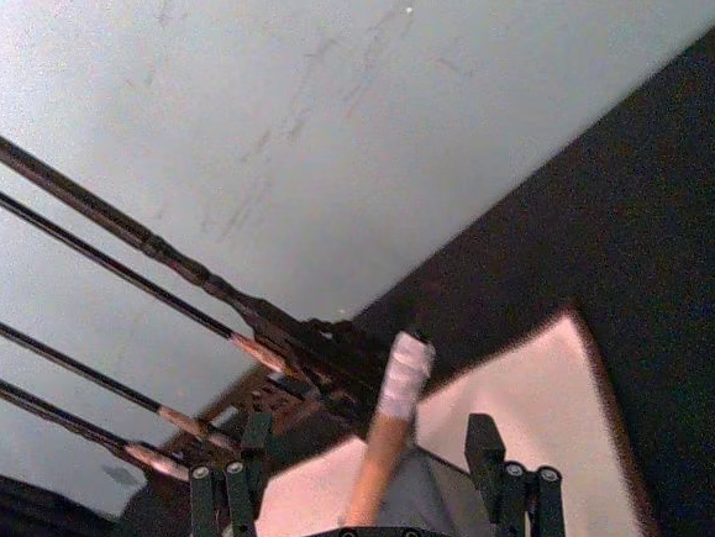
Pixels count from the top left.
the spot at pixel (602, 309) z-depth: 10.2 in
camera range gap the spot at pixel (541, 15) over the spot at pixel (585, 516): 4.6 in
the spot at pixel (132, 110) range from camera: 15.4 in
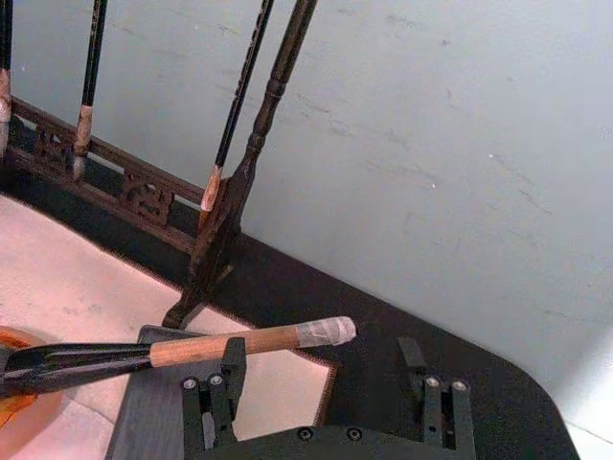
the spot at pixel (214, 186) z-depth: 11.2 in
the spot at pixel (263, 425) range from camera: 10.4 in
